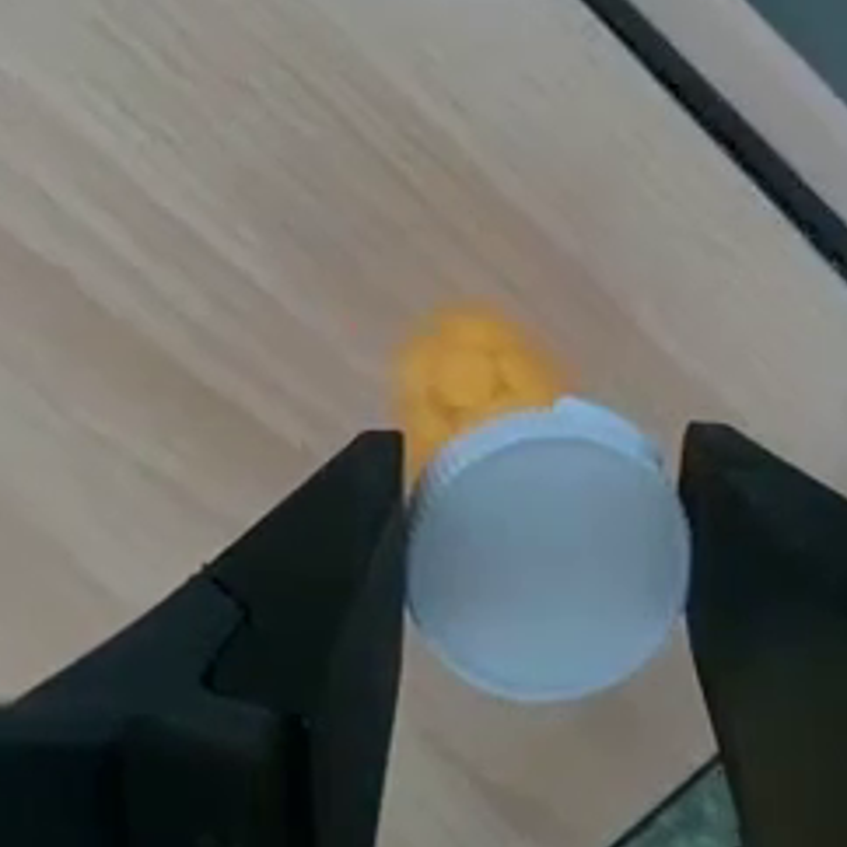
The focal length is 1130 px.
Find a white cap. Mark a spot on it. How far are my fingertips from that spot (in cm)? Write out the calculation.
Where the fingertips would meet: pixel (537, 476), depth ≈ 10.9 cm
White cap: pixel (547, 547), depth ≈ 9.8 cm
Forward = object depth - fingertip depth = 9.8 - 10.9 = -1.1 cm
Right of the fingertips ≈ 0.0 cm
Down from the fingertips ≈ 0.4 cm
Total distance = sqrt(forward^2 + right^2 + down^2) = sqrt((-1.1)^2 + 0.0^2 + 0.4^2) = 1.2 cm
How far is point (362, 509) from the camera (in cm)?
8.5
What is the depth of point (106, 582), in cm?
18.1
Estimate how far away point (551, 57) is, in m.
0.17
